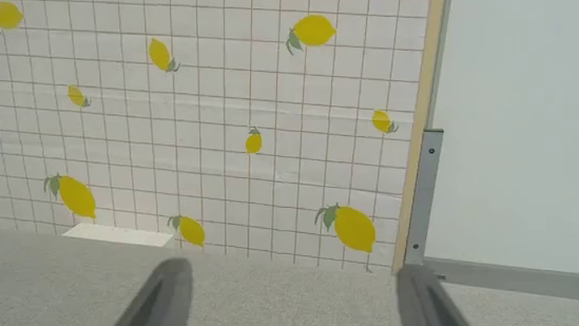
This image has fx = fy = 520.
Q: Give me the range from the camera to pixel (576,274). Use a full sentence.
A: Relative to the camera, pixel (576,274) sits at a depth of 112.4 cm.
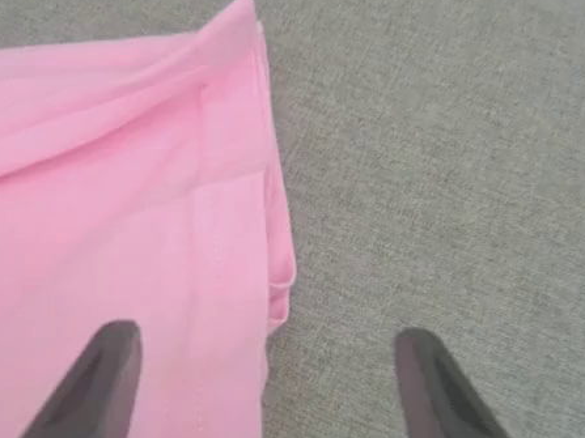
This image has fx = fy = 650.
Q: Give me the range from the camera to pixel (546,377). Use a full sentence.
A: Relative to the camera, pixel (546,377) sits at a depth of 17.0 cm.
